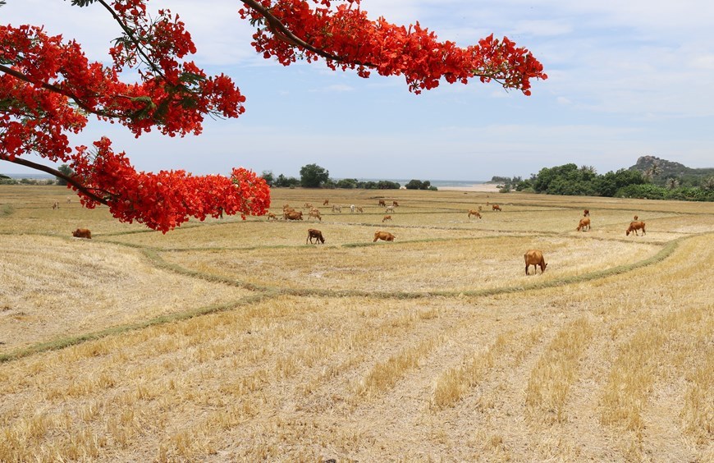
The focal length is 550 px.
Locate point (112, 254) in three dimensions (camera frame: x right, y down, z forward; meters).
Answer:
(-10.60, 0.98, 24.06)

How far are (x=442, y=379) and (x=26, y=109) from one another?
7.56 meters

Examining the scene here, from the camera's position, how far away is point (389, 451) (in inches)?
272

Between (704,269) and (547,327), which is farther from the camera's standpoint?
(704,269)

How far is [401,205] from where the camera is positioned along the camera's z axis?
6881 centimetres

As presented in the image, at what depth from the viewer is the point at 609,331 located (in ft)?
41.2

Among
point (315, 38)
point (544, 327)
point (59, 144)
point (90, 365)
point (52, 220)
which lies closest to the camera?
point (315, 38)

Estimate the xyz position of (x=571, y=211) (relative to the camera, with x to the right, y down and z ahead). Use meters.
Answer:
(23.70, -2.22, 61.22)

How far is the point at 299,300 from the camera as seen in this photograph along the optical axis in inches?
656

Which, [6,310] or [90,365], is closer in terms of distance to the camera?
[90,365]

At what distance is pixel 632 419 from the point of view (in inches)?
298

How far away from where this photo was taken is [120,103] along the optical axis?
811 cm

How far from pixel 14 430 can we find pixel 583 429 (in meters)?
7.61

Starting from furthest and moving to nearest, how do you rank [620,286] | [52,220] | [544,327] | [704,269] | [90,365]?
[52,220] > [704,269] > [620,286] > [544,327] > [90,365]

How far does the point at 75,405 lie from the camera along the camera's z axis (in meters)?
8.40

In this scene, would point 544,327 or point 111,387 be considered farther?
point 544,327

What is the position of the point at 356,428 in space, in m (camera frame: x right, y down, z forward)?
(-0.01, 2.67, 7.51)

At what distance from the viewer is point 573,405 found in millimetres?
8281

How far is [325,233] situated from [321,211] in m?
21.2

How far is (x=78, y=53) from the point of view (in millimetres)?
7641

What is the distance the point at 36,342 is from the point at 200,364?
452cm

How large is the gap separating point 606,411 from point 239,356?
6521 mm

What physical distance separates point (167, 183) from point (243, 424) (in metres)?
3.47
